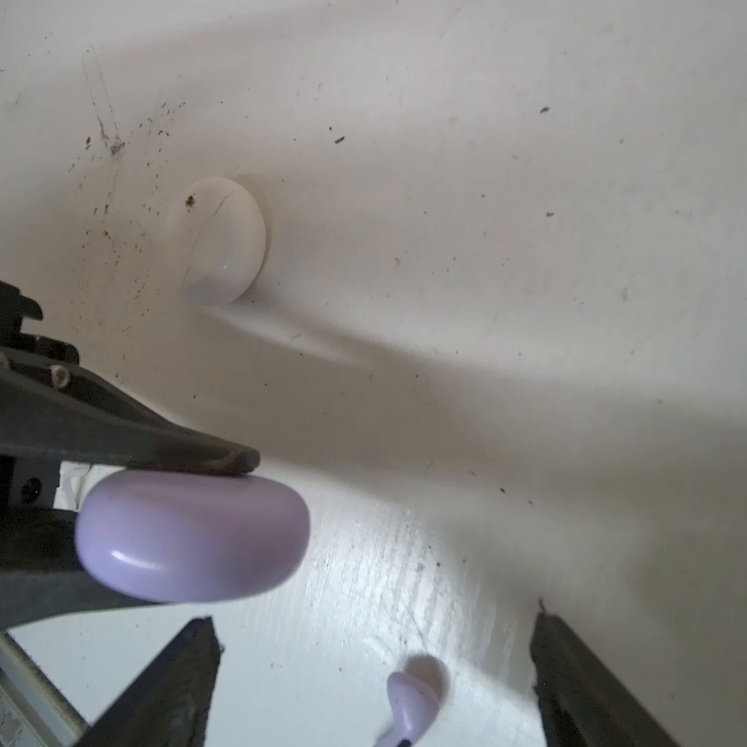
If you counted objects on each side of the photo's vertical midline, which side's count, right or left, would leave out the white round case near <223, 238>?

right

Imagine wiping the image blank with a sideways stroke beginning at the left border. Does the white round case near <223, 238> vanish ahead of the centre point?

yes

